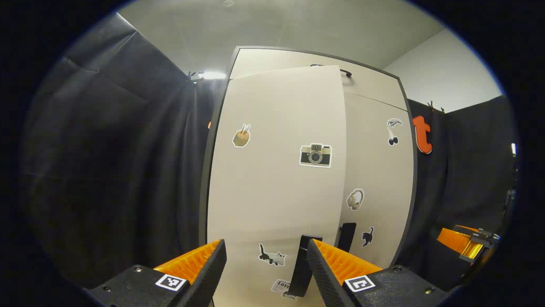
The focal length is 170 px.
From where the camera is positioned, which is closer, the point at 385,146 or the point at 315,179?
the point at 315,179

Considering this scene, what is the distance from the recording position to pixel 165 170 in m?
0.79

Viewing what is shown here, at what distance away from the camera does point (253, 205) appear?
0.28 metres

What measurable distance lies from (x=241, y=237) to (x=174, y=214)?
782 mm

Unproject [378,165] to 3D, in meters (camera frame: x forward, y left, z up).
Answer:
(0.355, -0.264, -0.028)

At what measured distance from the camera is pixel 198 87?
1.06 m

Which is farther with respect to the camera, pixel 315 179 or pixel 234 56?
pixel 234 56

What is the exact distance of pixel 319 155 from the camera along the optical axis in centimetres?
26.0

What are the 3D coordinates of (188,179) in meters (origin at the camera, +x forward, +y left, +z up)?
(0.922, 0.517, -0.175)

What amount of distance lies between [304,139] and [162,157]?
0.84m

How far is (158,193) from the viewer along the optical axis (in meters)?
0.72

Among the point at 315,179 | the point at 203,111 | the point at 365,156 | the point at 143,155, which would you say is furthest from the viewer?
the point at 203,111

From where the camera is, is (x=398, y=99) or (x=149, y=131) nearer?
(x=398, y=99)

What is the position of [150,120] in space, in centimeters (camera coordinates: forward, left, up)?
(64.9, 59.2, 20.2)

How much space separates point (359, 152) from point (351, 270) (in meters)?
0.34

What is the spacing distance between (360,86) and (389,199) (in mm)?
359

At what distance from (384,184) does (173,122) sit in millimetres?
1081

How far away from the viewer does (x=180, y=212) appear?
0.84m

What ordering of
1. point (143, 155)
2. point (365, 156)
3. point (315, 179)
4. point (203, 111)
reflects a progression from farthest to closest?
point (203, 111)
point (143, 155)
point (365, 156)
point (315, 179)

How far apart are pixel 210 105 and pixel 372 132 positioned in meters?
1.04

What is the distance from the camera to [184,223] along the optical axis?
832 millimetres

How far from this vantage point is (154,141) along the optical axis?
0.70 m

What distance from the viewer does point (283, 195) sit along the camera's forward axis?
0.873 feet
